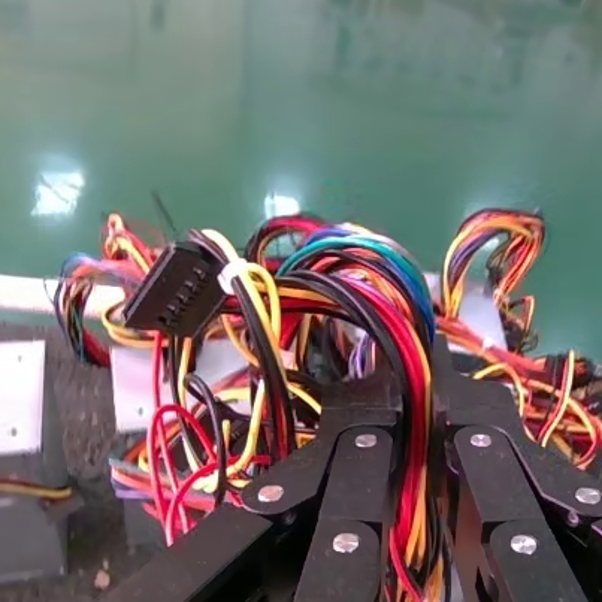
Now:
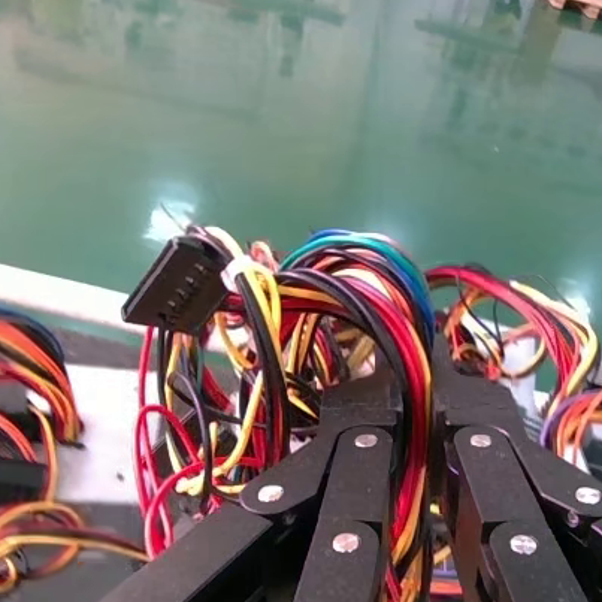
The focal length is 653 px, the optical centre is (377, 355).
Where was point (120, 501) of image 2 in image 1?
[16, 451]
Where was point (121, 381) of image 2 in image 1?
[4, 352]
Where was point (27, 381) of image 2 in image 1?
out of view
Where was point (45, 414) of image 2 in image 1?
out of view
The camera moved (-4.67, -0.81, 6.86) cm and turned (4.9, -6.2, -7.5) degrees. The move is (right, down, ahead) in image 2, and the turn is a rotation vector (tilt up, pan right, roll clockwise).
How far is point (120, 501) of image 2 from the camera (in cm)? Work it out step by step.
In image 1: (16, 451)
Lens distortion: small
With the camera's turn undone = (16, 451) rotated by (-4.9, 6.2, 7.5) degrees = (87, 460)
Disparity in y = 460 - 501 = -41 px
Pixels from centre = 460 - 355 = 105 px
Depth = (focal length * move down - pixels from centre * move ahead) / disparity = (653 * (-0.81) - 105 * 6.86) / (-41) = (-528.93 - 720.3) / (-41) = -1249.23 / (-41) = 30.5 cm
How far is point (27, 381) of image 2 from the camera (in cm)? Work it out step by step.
In image 1: out of view, so can't triangulate
Depth ≈ 28.6 cm
